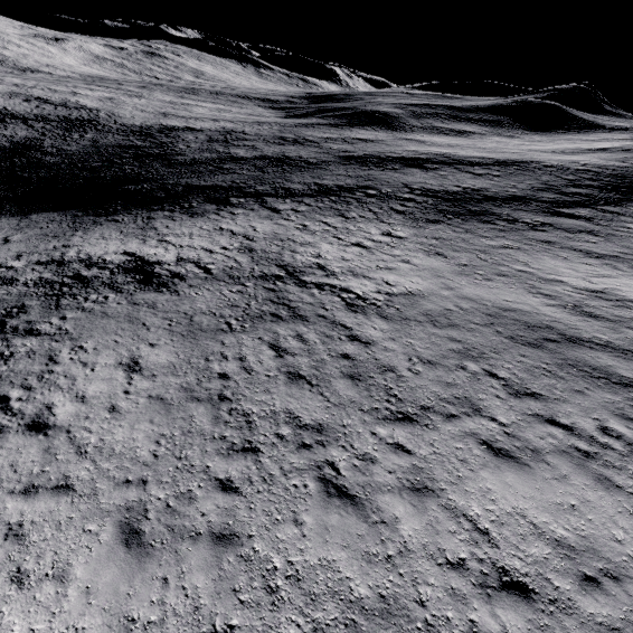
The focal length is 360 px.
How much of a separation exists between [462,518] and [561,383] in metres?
6.26

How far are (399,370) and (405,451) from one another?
3265mm

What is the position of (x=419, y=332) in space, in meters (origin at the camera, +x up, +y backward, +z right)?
(-0.61, -13.63, 3.95)

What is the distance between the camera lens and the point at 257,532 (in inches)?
277

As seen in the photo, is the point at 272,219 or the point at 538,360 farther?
the point at 272,219

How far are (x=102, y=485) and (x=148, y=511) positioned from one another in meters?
1.45

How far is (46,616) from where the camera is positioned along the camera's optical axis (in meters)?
5.86

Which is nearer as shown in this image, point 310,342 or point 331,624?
point 331,624

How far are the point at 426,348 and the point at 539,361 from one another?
3.65 m

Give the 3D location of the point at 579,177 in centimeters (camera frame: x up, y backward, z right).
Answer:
(1418, -3627, 2680)

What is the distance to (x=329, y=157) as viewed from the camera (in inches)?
1964

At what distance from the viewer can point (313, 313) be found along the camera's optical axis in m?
15.1

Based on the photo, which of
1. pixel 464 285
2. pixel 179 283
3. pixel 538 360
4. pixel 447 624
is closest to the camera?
pixel 447 624

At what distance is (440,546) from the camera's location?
266 inches

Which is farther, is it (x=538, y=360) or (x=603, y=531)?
(x=538, y=360)

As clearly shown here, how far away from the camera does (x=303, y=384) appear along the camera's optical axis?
1109 cm

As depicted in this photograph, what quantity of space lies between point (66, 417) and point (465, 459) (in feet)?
35.1

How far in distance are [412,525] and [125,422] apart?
305 inches

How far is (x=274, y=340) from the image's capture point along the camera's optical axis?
1338cm

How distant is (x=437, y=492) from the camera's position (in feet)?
25.4

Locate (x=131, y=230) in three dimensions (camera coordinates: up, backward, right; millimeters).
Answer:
(6804, -28519, -14688)

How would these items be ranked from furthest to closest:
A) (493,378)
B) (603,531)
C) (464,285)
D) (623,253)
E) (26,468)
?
1. (623,253)
2. (464,285)
3. (493,378)
4. (26,468)
5. (603,531)

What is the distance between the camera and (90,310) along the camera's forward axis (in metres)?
16.3
